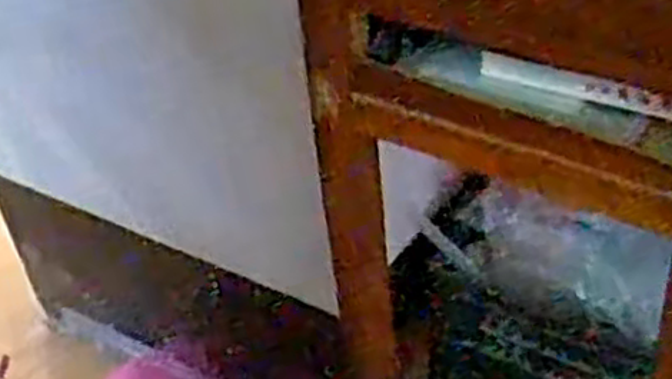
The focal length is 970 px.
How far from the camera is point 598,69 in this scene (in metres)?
0.662

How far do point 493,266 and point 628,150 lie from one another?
1.233ft

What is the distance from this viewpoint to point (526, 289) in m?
1.020

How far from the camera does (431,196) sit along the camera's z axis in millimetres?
1024

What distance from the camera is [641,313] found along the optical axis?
930mm

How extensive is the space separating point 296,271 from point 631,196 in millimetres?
537

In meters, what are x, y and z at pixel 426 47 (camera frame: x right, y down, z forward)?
(0.068, -0.104, 0.722)

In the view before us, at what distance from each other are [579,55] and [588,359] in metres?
0.442

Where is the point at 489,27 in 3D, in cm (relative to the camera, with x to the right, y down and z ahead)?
(10.9, -11.4, 69.0)

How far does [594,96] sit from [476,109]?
0.323 feet

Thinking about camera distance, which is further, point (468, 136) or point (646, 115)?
point (468, 136)

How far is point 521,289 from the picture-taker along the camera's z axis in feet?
3.361

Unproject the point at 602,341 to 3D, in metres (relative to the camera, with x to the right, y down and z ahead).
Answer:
(0.276, 0.157, 0.976)

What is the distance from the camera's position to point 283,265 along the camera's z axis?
1.152m

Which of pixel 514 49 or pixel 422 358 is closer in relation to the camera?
pixel 514 49

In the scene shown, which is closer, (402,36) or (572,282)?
(402,36)

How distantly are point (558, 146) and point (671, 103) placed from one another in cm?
10.5

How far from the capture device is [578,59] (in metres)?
0.667

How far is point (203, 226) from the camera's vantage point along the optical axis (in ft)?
3.808

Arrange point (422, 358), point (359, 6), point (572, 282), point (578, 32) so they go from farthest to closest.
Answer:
point (422, 358) → point (572, 282) → point (359, 6) → point (578, 32)

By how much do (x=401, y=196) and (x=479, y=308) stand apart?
0.152m

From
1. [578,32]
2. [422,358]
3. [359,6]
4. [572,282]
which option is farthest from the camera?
[422,358]

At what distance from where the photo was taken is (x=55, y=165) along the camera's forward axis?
46.17 inches
